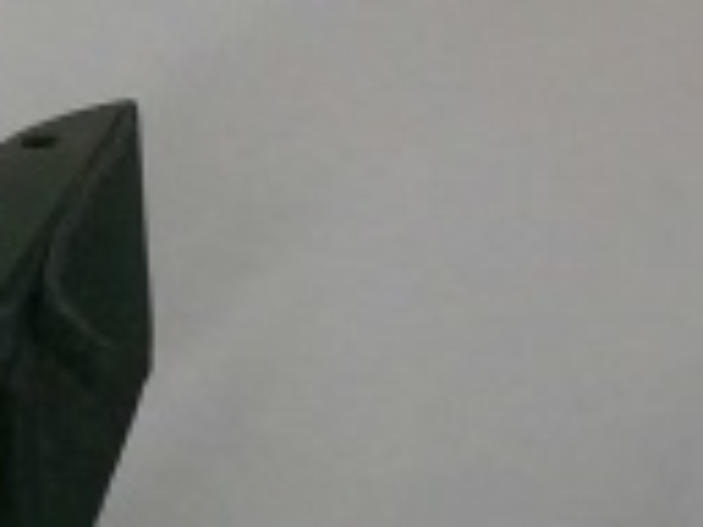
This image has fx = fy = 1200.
- whether the spot at pixel (x=667, y=277) is farther from the viewer than the spot at pixel (x=381, y=518)
- yes
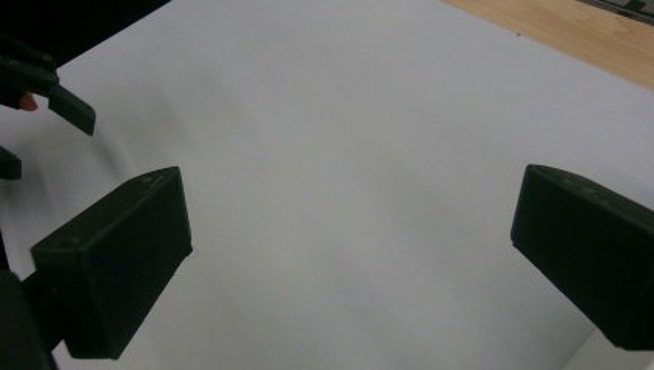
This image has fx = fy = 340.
- whether the spot at pixel (x=512, y=25) is farther from the viewer than the spot at pixel (x=59, y=110)
- yes
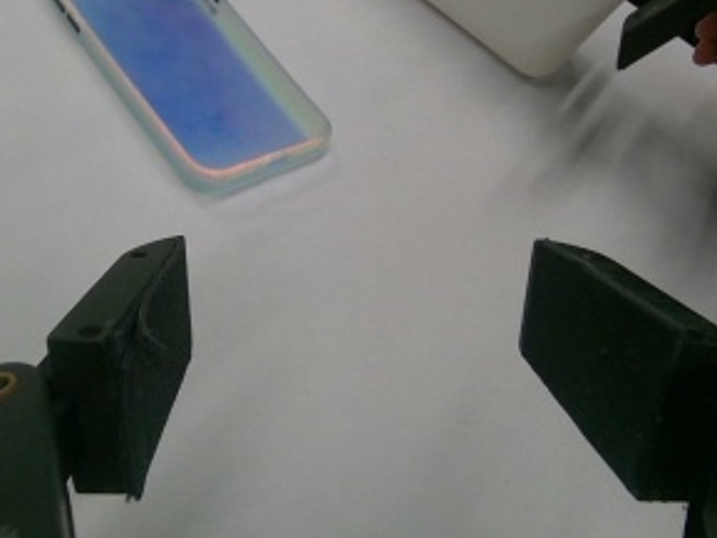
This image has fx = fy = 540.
- whether the spot at pixel (x=410, y=301) is farther from the viewer than the spot at pixel (x=217, y=301)
- yes
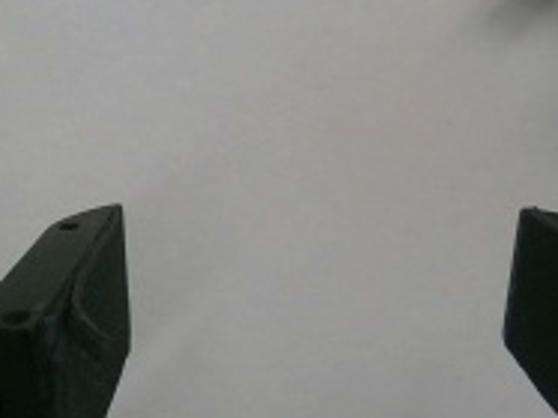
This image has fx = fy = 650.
- whether the spot at pixel (x=82, y=300) is farther from the viewer than the spot at pixel (x=287, y=58)
- no
